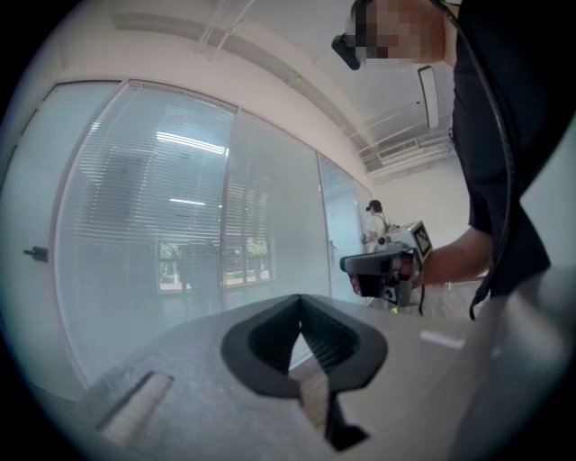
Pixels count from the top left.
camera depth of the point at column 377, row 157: 103.1 inches.
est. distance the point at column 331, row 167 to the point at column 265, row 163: 41.9 inches.
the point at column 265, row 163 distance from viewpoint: 40.6 inches.
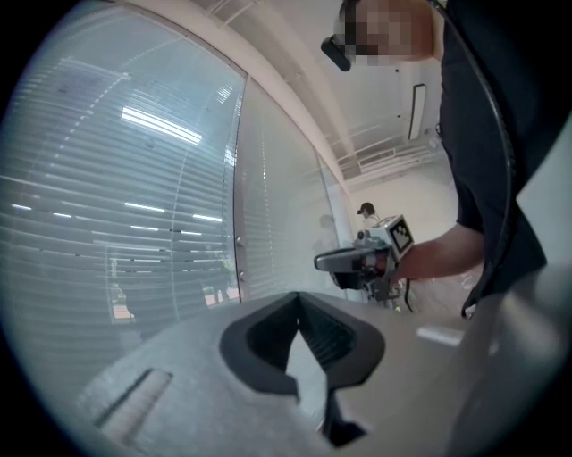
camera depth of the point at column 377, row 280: 8.1 inches.
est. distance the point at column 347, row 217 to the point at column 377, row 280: 77.0 inches.
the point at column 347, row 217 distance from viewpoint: 78.9 inches.
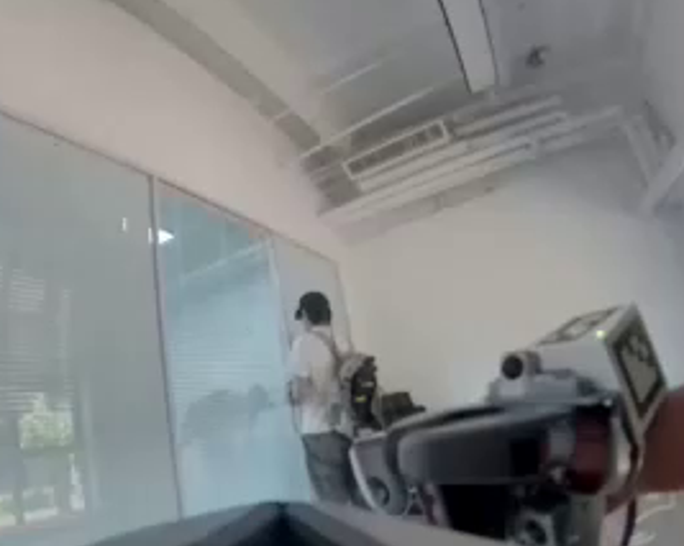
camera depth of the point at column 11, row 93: 43.4 inches.
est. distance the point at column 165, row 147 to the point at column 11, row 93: 32.3 inches.
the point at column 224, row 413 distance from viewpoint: 65.6 inches.
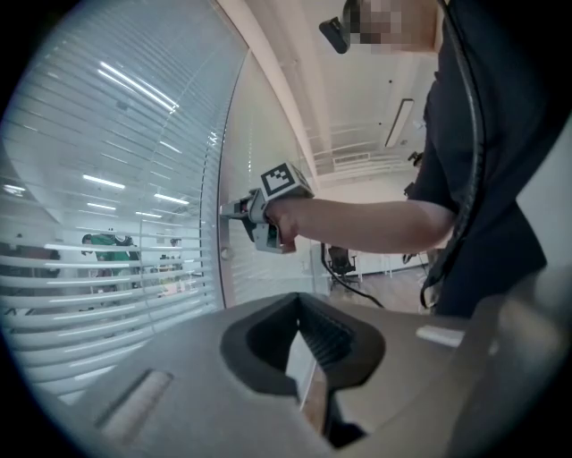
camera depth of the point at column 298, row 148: 54.8 inches.
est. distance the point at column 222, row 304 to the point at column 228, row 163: 15.0 inches.
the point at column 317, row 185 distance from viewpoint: 110.9 inches.
